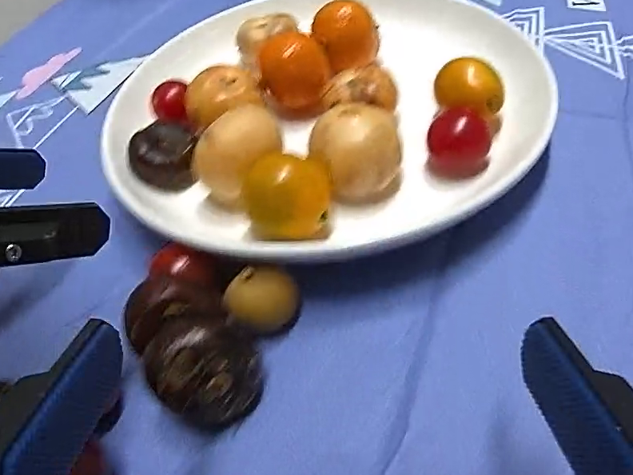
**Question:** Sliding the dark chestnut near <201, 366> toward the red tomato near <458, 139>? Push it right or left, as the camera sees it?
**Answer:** Right

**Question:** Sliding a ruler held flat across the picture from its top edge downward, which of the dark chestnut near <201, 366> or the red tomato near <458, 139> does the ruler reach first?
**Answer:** The red tomato

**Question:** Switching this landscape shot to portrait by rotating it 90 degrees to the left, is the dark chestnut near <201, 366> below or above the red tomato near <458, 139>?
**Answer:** Below

